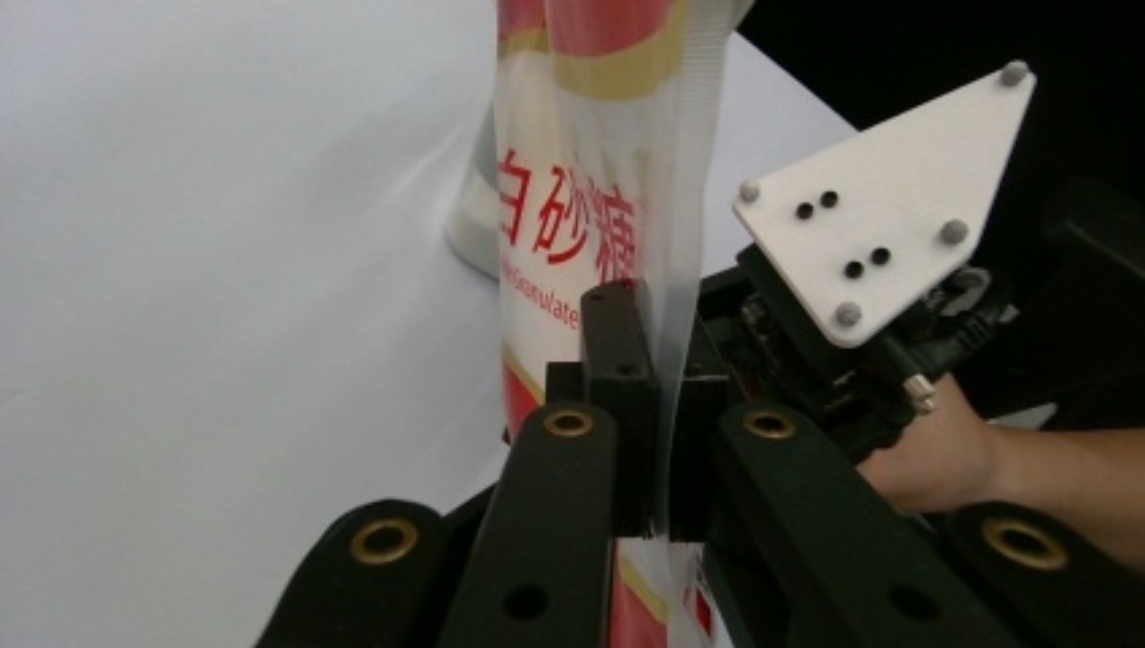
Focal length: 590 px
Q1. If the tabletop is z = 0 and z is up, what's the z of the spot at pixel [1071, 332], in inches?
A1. 0.8

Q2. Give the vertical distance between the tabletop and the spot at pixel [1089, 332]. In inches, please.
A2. 1.2

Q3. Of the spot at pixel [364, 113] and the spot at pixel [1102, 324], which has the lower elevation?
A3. spot at pixel [364, 113]

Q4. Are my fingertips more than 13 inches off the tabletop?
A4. No

